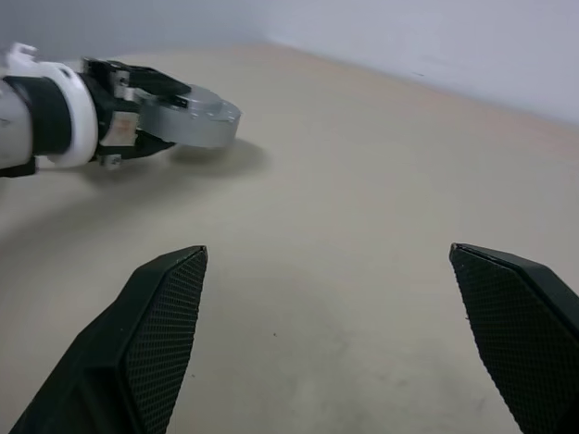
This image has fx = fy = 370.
Given the spot at pixel (534, 283) and the spot at pixel (16, 103), the farther one from the lens is the spot at pixel (16, 103).
Between the spot at pixel (66, 363) and the spot at pixel (378, 406), the nearer to the camera turns out to be the spot at pixel (66, 363).
The camera sees the spot at pixel (534, 370) at a depth of 3 inches.
The 3D distance between the spot at pixel (547, 405) and the spot at pixel (16, 103) comes to 11 inches.
Between the spot at pixel (66, 363) and the spot at pixel (554, 396), the distance is 3 inches.
